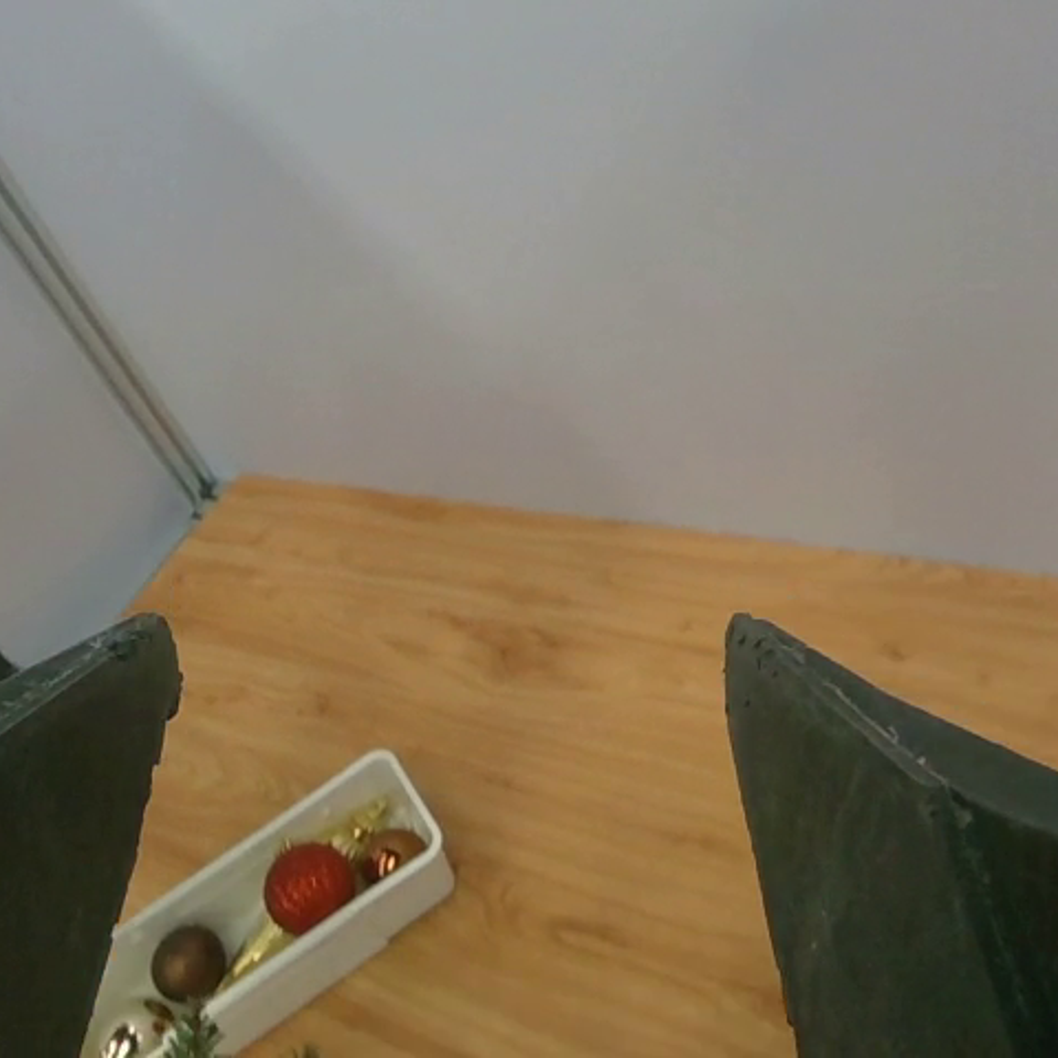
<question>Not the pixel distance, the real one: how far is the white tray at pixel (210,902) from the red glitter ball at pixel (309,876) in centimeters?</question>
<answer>roughly 9.8 cm</answer>
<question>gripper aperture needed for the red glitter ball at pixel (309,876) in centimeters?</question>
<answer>Just about 5.4 cm.</answer>
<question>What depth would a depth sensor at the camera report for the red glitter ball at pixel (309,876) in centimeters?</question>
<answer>Depth: 58.8 cm.</answer>
